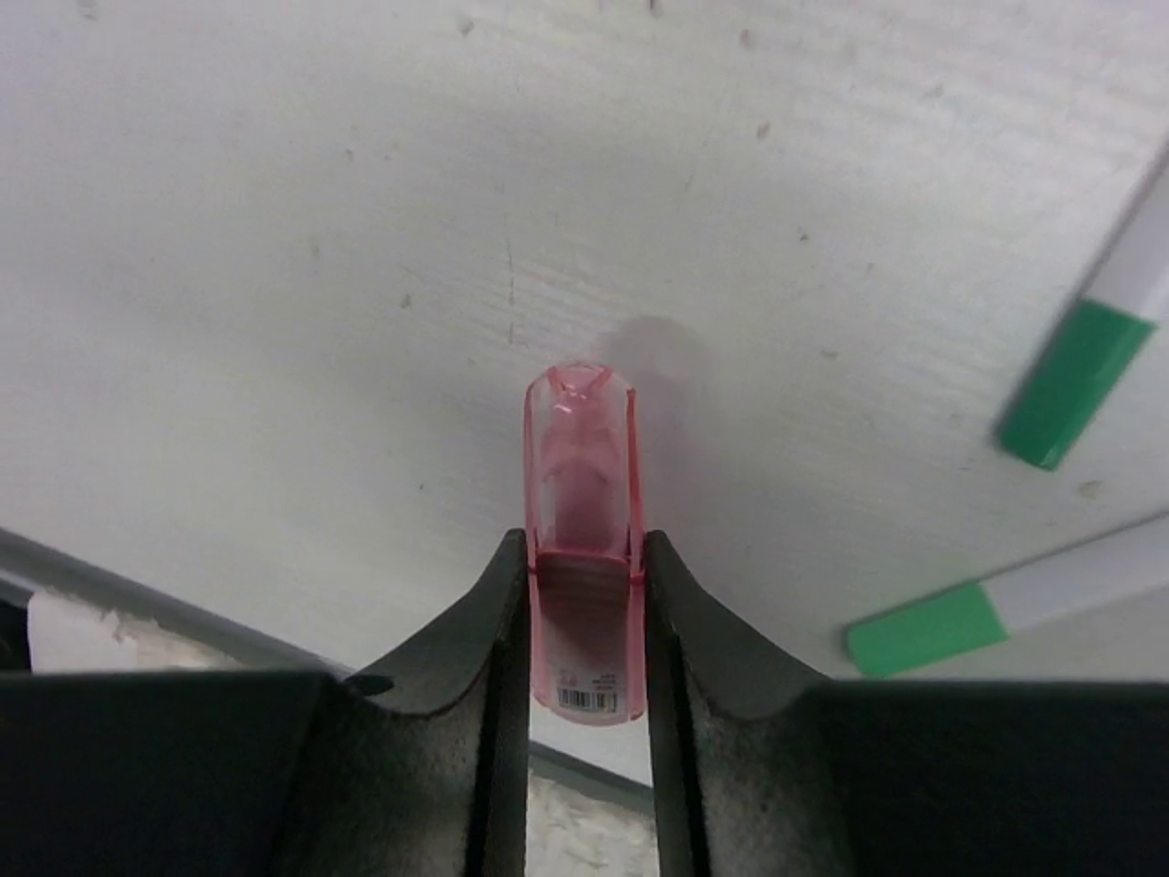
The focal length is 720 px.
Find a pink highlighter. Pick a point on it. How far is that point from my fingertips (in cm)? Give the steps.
Where the fingertips would meet: at (592, 536), depth: about 14.9 cm
Pink highlighter: at (581, 485), depth: about 14.1 cm
Ahead = object depth - fingertip depth = 14.1 - 14.9 = -0.8 cm
Right of the fingertips: about -0.2 cm
Down from the fingertips: about -1.1 cm
Distance = sqrt(ahead^2 + right^2 + down^2) = sqrt((-0.8)^2 + (-0.2)^2 + (-1.1)^2) = 1.4 cm
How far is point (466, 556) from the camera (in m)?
0.177
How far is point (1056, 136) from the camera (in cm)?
12.1
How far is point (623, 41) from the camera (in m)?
0.131
